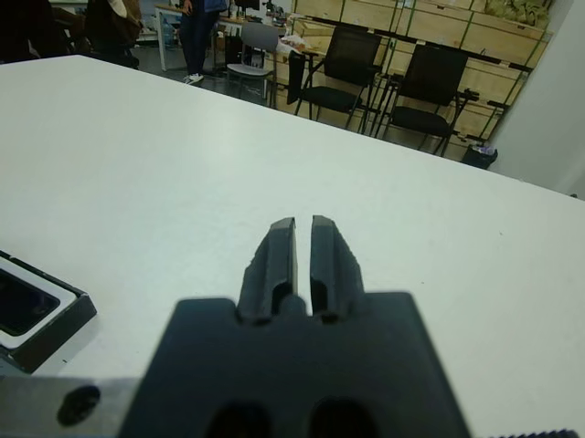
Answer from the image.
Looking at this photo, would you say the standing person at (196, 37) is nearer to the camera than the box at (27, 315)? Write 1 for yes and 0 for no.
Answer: 0
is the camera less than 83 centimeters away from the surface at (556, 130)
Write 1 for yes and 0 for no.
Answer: 0
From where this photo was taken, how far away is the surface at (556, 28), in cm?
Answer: Approximately 182.6 centimeters.
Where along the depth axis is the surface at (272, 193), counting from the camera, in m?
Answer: Approximately 0.343 meters.
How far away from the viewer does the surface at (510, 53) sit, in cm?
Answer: Approximately 208.6 centimeters.
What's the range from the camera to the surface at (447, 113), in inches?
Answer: Approximately 93.2 inches.
